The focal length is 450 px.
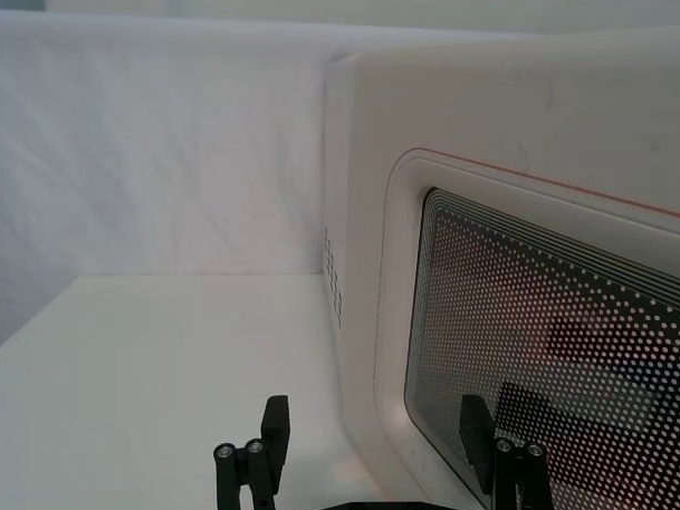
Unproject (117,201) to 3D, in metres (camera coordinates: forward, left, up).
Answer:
(0.523, 0.260, 0.063)

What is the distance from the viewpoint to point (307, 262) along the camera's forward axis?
0.575 meters

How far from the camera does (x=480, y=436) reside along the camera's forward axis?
0.158 m

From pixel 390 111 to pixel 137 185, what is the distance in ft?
1.321

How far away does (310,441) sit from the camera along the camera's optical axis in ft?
1.050

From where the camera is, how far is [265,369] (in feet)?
1.294

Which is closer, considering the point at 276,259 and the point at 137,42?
the point at 137,42

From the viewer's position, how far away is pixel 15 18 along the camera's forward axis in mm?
441

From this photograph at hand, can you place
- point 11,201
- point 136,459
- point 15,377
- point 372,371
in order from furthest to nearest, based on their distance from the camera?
1. point 11,201
2. point 15,377
3. point 136,459
4. point 372,371

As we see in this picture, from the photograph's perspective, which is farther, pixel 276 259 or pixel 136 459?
pixel 276 259

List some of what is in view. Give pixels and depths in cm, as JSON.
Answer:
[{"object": "white table", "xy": [156, 381], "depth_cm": 37.3}]

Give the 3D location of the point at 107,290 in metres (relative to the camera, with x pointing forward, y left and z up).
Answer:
(0.514, 0.267, -0.041)

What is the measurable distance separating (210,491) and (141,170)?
1.206 feet

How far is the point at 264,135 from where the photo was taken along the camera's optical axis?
0.505 metres

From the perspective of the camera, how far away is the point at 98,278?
0.546m

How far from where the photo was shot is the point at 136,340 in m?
0.424

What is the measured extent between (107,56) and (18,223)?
225 millimetres
